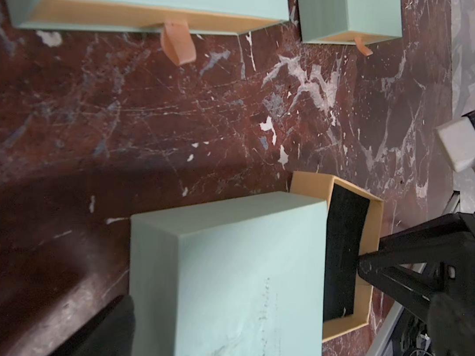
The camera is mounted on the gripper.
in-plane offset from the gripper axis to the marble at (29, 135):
Left: 3.1 inches / up: 1.9 inches
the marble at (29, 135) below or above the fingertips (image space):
Above
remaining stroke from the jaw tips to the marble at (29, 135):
0.9 inches
